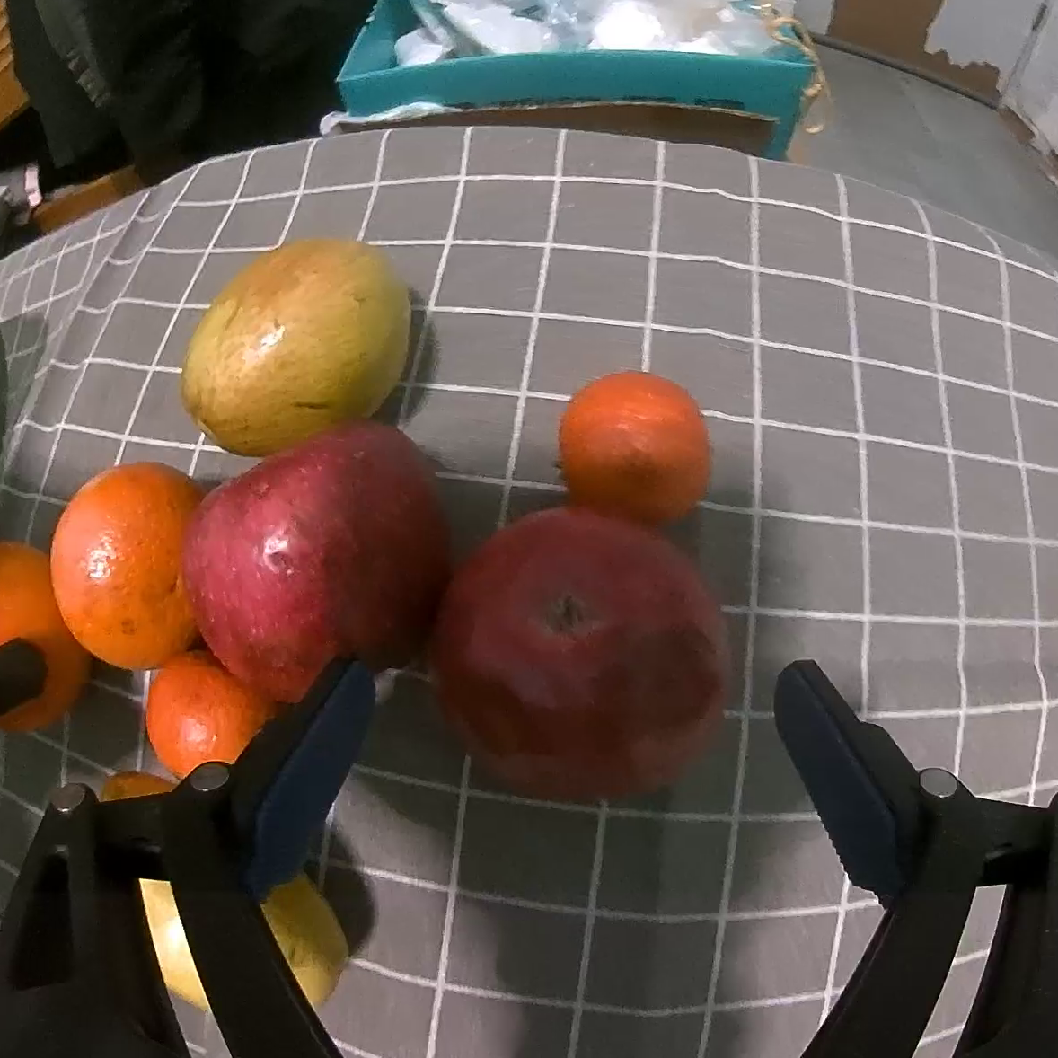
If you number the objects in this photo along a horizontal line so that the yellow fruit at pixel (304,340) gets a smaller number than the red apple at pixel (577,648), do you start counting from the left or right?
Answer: left
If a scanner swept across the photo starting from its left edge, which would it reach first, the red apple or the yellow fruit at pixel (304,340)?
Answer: the yellow fruit
